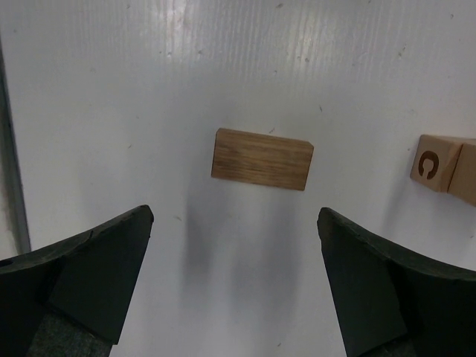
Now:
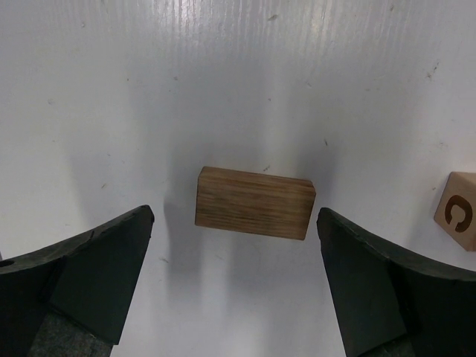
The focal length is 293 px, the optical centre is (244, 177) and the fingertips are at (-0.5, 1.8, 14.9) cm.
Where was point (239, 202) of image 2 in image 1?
[250, 155]
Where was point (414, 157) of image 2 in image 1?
[391, 121]
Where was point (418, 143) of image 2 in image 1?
[394, 109]
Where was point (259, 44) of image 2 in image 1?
[268, 25]
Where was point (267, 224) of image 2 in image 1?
[272, 175]
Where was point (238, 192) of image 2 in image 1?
[249, 145]
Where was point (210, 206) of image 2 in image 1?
[225, 158]
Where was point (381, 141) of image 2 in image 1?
[365, 108]
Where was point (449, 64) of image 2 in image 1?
[414, 45]
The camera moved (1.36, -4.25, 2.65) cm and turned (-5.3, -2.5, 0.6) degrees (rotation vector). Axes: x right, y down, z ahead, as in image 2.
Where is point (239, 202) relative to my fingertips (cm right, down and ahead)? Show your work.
Same point in image 1: (250, 155)
Lens distortion: small
With the camera's turn undone = (250, 155) rotated by (5.3, 2.5, -0.6) degrees = (263, 127)
Disparity in y = 127 - 202 = -75 px
Pixels from centre = 127 - 177 = -50 px
Depth = (focal length · move down - pixels from centre · move ahead) / disparity = (293 · (-4.25) - (-50) · 2.65) / (-75) = (-1245.25 - (-132.5)) / (-75) = -1112.75 / (-75) = 14.8 cm
Right of the camera = (x - centre x) · depth / focal length = (239 - 244) · 14.8 / 293 = -0.3 cm
Down from the camera = (y - centre y) · depth / focal length = (202 - 177) · 14.8 / 293 = 1.3 cm
From the fingertips = (right, down, depth) - fingertips = (-0.3, 1.3, 14.8) - (-0.5, 1.8, 14.9) = (0.2, -0.5, -0.1) cm
Between the fingers? yes
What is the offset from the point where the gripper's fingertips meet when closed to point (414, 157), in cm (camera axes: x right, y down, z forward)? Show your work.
Same point in image 1: (391, 121)
Lens distortion: small
With the camera's turn undone = (391, 121) rotated by (5.3, 2.5, -0.6) degrees = (410, 89)
Disparity in y = 89 - 157 = -68 px
Pixels from centre = 89 - 177 = -88 px
Depth = (focal length · move down - pixels from centre · move ahead) / disparity = (293 · (-4.25) - (-88) · 2.65) / (-68) = (-1245.25 - (-233.2)) / (-68) = -1012.05 / (-68) = 14.9 cm
Right of the camera = (x - centre x) · depth / focal length = (414 - 244) · 14.9 / 293 = 8.6 cm
Down from the camera = (y - centre y) · depth / focal length = (157 - 177) · 14.9 / 293 = -1.0 cm
From the fingertips = (right, down, depth) - fingertips = (8.6, -1.0, 14.9) - (-0.5, 1.8, 14.9) = (9.1, -2.8, 0.0) cm
Between the fingers? no
